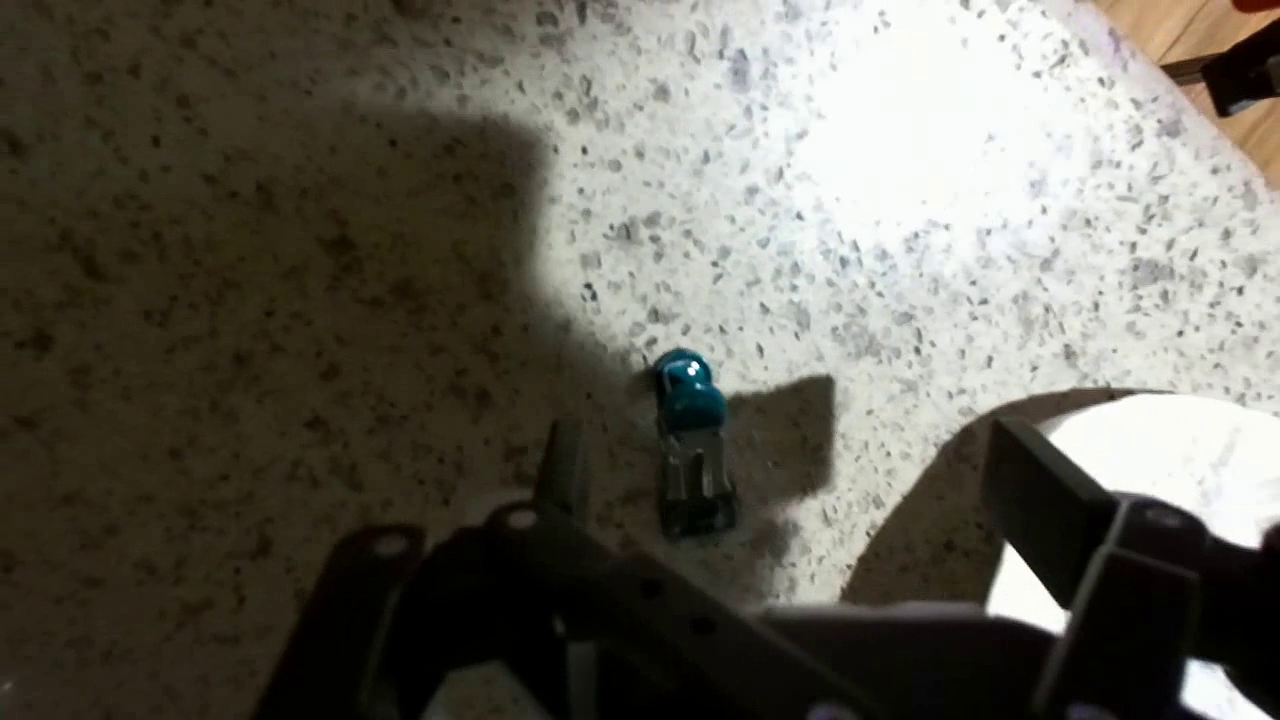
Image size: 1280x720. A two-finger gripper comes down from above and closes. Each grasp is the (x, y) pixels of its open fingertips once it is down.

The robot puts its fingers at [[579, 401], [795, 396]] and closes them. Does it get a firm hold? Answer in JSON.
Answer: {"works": true}

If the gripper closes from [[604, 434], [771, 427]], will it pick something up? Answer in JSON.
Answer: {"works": true}

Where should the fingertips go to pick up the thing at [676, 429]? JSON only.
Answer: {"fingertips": [[580, 461], [812, 447]]}

